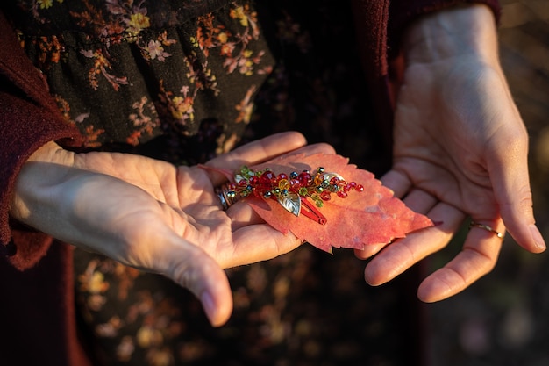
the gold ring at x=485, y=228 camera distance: 364 mm
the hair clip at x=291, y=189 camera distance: 360 mm
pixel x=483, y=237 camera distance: 362 mm
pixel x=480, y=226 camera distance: 366 mm
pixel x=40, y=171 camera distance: 326 mm
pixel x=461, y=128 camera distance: 363 mm
